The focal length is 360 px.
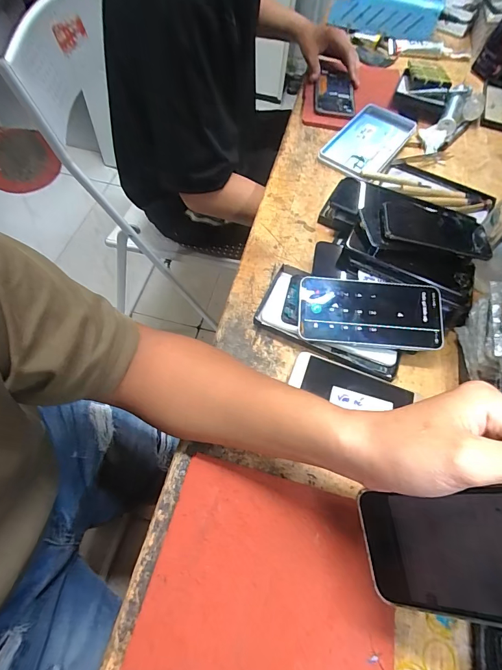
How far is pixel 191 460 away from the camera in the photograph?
1.142ft

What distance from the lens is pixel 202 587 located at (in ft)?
0.98

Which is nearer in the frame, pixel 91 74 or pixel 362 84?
pixel 362 84

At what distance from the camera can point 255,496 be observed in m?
0.34

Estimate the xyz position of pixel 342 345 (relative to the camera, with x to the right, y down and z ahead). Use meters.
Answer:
(0.105, 0.011, 0.413)

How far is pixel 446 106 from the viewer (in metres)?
0.64

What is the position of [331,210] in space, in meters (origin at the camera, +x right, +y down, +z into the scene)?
(0.113, -0.174, 0.508)

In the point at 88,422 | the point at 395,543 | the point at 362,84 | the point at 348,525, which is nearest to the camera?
the point at 395,543

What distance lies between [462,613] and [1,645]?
0.47m

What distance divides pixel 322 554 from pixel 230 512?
0.290 feet

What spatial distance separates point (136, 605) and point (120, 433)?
0.909 ft

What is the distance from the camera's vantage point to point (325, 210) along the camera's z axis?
0.52 meters

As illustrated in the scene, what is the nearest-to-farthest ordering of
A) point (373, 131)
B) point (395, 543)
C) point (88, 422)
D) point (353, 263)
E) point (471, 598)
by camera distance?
point (471, 598), point (395, 543), point (353, 263), point (88, 422), point (373, 131)

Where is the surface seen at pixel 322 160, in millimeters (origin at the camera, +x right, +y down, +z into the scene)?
(116, -285, 591)

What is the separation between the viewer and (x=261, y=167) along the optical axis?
73.7 centimetres

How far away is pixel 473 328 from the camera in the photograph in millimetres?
409

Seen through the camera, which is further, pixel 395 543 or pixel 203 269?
pixel 203 269

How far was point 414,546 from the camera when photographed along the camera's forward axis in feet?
0.80

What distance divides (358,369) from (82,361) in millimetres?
284

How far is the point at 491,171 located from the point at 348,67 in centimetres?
33.0

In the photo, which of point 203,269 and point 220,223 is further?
point 203,269

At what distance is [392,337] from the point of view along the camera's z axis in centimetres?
40.7

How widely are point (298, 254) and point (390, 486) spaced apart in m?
0.34
